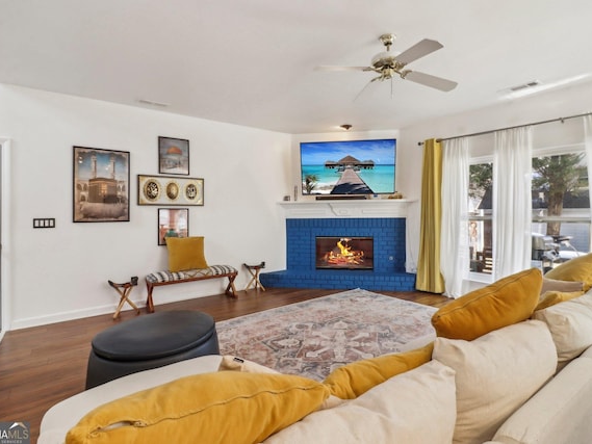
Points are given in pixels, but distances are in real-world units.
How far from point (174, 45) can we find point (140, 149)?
6.26ft

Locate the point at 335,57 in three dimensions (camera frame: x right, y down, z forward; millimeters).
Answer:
(346, -1436, 2800)

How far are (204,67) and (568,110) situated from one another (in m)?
3.81

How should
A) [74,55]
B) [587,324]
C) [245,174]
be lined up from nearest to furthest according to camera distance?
[587,324] → [74,55] → [245,174]

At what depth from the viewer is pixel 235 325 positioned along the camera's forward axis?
3.32m

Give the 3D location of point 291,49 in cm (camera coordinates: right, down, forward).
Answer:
(-3, -143, 265)

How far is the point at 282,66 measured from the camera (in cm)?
294

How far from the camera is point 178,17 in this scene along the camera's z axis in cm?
222

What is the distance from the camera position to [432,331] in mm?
3091

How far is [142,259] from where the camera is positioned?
4129mm

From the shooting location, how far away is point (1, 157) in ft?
10.7

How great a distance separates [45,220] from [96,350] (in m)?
2.59

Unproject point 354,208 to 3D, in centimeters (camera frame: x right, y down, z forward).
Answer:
(97, -22, 532)

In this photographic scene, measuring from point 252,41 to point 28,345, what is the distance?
10.9ft

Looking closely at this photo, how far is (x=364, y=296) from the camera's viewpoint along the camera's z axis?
438 centimetres

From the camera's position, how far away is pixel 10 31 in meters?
2.36

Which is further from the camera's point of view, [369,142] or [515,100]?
[369,142]

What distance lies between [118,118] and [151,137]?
426mm

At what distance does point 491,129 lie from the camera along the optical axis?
13.4 ft

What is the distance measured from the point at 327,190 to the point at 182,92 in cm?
266

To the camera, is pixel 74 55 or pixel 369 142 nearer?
pixel 74 55

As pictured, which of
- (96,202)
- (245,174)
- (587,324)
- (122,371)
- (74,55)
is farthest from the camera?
(245,174)

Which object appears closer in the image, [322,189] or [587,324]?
[587,324]
